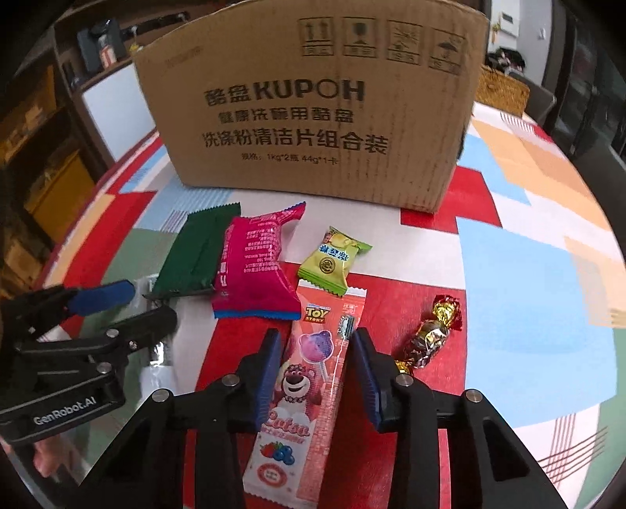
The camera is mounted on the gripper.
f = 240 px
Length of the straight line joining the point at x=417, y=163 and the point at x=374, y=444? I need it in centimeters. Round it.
Around 16 cm
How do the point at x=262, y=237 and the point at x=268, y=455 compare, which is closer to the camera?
The point at x=268, y=455
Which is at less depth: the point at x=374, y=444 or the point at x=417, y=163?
The point at x=374, y=444
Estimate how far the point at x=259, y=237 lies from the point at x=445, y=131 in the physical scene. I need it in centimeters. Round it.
Around 12 cm
